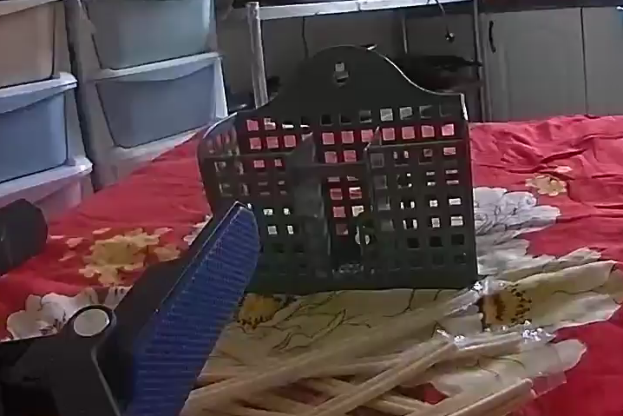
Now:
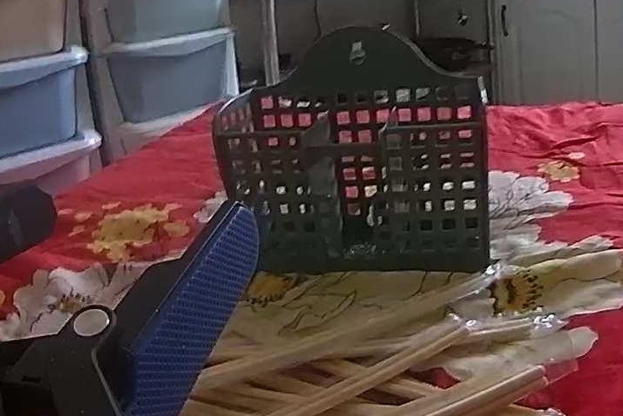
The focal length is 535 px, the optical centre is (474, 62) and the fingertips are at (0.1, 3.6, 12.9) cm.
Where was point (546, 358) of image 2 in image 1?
[534, 372]
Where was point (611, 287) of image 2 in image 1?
[599, 299]
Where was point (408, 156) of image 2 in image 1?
[393, 175]
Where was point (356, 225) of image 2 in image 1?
[344, 245]
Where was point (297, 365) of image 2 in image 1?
[287, 384]
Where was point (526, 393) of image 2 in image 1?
[515, 407]
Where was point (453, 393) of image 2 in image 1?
[442, 408]
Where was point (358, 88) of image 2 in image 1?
[343, 108]
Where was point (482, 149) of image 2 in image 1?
[466, 166]
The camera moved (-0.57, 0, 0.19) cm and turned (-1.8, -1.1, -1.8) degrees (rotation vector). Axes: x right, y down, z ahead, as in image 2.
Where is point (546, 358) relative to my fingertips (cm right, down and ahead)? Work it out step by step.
Same point in image 1: (534, 372)
Lens distortion: too large to triangulate
Estimated depth ≈ 24.3 cm
Right of the camera ≈ 3.7 cm
Down from the camera ≈ 15.2 cm
From the fingertips = (right, down, depth) - fingertips = (3.7, 15.2, 24.3) - (0.1, 3.6, 12.9) = (3.6, 11.6, 11.4) cm
Is that point where the fingertips would close? no
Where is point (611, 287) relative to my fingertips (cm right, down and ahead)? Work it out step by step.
Same point in image 1: (599, 299)
Lens distortion: too large to triangulate
Estimated depth ≈ 29.5 cm
Right of the camera ≈ 8.2 cm
Down from the camera ≈ 13.6 cm
From the fingertips = (right, down, depth) - fingertips = (8.2, 13.6, 29.5) - (0.1, 3.6, 12.9) = (8.1, 10.0, 16.6) cm
Is that point where the fingertips would close? no
